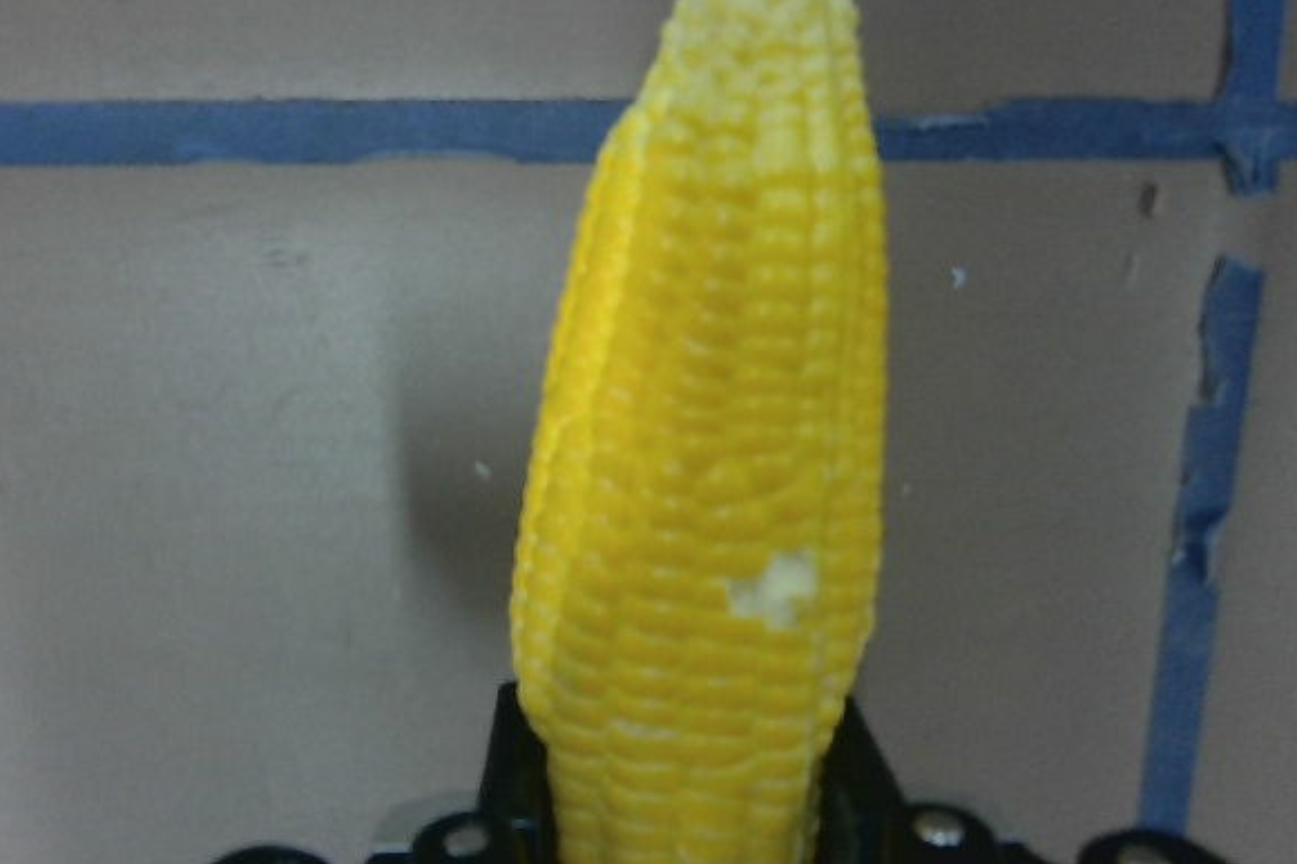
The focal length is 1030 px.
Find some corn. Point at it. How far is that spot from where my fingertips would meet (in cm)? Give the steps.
Where the fingertips would meet: at (668, 742), depth: about 16.0 cm
Corn: at (699, 530), depth: about 12.3 cm
Ahead = object depth - fingertip depth = 12.3 - 16.0 = -3.7 cm
Right of the fingertips: about 0.1 cm
Down from the fingertips: about -3.9 cm
Total distance = sqrt(ahead^2 + right^2 + down^2) = sqrt((-3.7)^2 + 0.1^2 + (-3.9)^2) = 5.4 cm
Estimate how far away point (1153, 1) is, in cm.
17.1
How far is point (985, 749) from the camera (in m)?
0.199
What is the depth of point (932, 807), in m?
0.115
